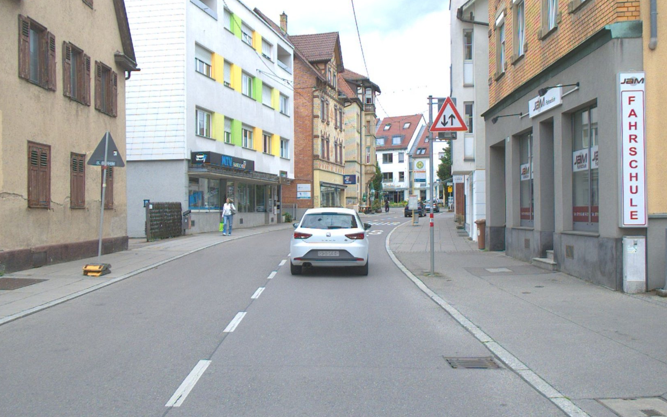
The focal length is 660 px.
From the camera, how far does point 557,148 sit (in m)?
14.3

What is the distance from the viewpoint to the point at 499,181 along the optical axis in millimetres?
20605

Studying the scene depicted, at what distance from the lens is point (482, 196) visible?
2513 cm

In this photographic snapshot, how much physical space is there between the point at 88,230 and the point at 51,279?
5237 mm

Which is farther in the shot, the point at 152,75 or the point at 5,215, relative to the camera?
the point at 152,75

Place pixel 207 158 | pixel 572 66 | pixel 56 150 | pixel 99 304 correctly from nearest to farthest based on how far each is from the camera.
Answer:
pixel 99 304 < pixel 572 66 < pixel 56 150 < pixel 207 158

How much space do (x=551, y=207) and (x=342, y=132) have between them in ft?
167

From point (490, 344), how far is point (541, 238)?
859 centimetres

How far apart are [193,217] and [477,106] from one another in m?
14.8

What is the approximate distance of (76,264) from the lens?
16764mm

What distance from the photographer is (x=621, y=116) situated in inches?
439

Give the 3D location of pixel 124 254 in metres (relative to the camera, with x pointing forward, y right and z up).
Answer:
(20.03, -6.33, -1.33)

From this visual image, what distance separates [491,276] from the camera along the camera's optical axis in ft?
44.6

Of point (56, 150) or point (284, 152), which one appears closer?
point (56, 150)

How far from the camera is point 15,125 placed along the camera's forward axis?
14.4m

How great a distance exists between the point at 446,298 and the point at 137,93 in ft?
81.0

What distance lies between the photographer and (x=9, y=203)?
14.0 meters

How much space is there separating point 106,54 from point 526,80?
1225 cm

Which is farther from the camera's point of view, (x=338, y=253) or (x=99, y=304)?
(x=338, y=253)

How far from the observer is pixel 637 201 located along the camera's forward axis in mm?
11035

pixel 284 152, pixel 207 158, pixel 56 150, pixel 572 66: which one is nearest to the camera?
pixel 572 66

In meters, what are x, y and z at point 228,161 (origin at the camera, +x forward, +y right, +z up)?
(33.78, -5.38, 2.27)

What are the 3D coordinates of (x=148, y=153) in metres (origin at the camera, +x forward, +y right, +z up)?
(31.76, -8.90, 2.51)
